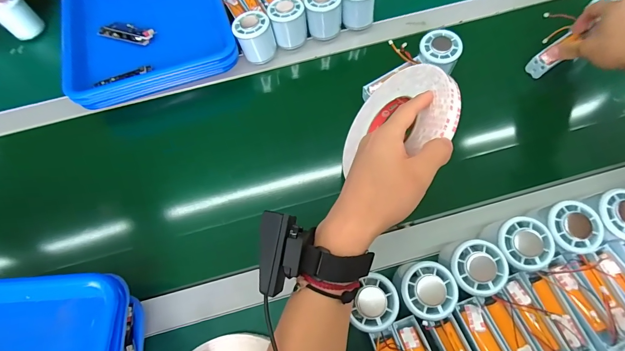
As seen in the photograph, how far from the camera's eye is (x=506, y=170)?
1.973 feet

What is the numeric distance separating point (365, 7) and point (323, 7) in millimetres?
73

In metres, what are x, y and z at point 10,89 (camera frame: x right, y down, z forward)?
(-0.567, -0.162, 0.596)

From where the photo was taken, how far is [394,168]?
26.6cm

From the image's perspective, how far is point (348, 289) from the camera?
271 millimetres

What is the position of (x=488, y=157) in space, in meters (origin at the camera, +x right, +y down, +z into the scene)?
(0.340, -0.035, 0.615)

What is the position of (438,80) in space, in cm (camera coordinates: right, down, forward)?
(12.9, -9.7, 32.4)

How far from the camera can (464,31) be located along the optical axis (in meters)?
0.584

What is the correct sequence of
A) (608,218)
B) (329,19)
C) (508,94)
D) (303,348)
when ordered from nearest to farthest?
(303,348), (608,218), (329,19), (508,94)

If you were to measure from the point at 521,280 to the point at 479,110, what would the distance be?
36.7 cm

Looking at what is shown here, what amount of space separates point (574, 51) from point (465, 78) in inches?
7.33

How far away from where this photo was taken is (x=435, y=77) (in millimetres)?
330

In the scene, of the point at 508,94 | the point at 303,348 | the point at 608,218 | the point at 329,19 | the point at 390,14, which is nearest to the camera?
the point at 303,348

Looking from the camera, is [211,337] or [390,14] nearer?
[211,337]

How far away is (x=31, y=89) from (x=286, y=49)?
525 millimetres

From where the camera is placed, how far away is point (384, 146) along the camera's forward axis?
0.893 ft

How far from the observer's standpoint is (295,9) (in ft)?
1.588

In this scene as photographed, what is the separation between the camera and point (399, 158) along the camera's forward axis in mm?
267

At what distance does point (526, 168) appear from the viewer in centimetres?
58.0

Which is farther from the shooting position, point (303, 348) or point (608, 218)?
point (608, 218)

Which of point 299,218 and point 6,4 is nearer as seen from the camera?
point 299,218

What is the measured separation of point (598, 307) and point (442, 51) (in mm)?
359

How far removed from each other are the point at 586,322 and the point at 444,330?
0.499ft
